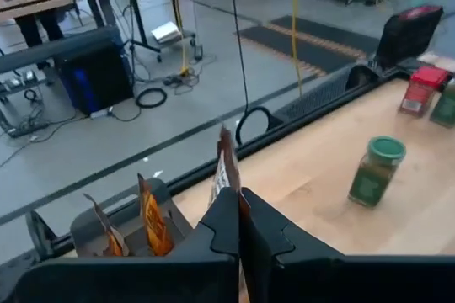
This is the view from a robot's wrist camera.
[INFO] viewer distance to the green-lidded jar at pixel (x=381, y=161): 35.4cm.
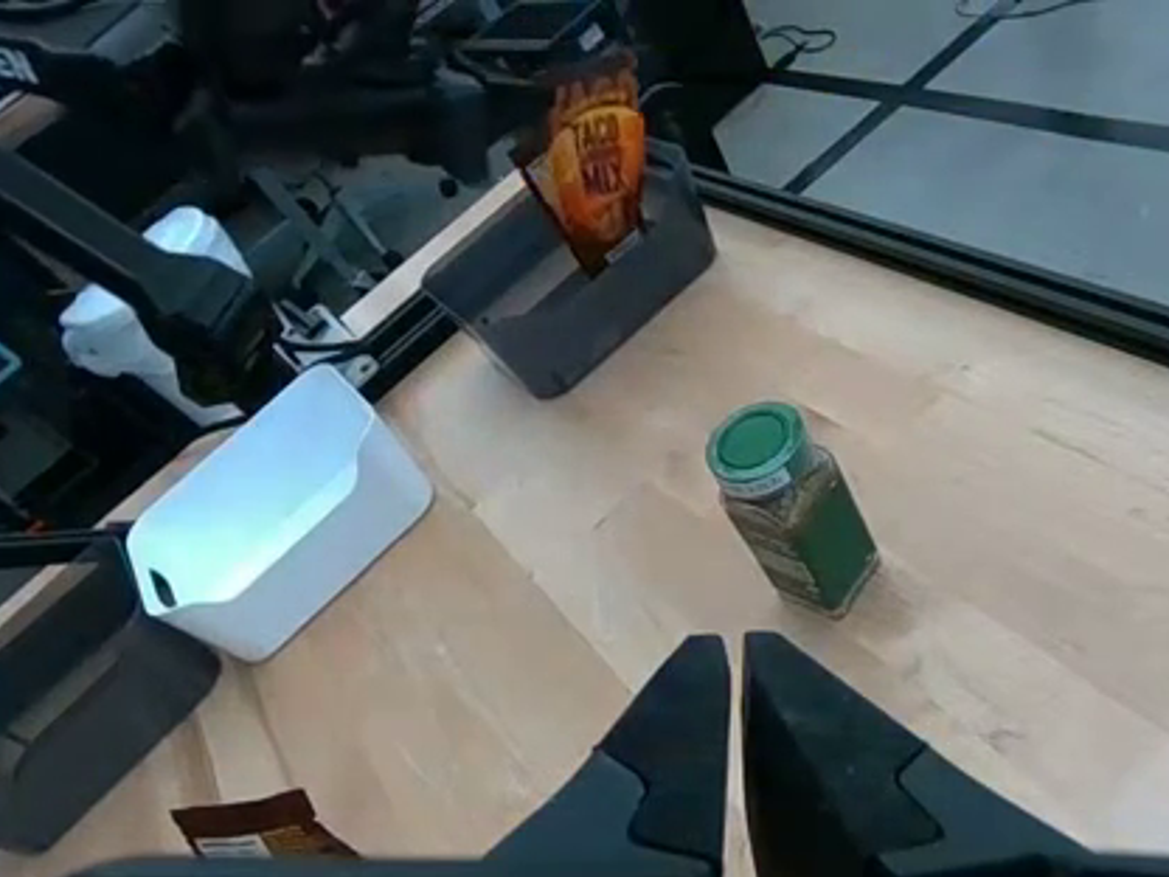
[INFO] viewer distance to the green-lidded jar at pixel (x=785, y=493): 37.9cm.
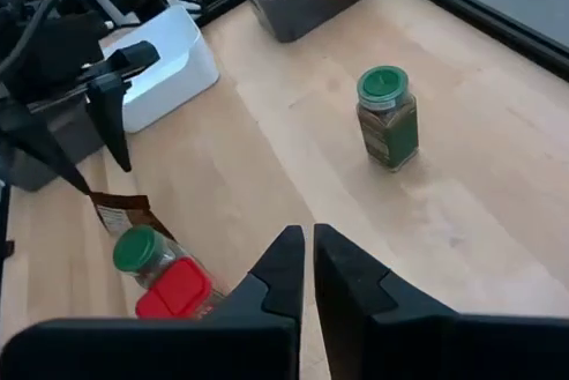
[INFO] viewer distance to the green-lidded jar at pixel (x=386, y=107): 32.3cm.
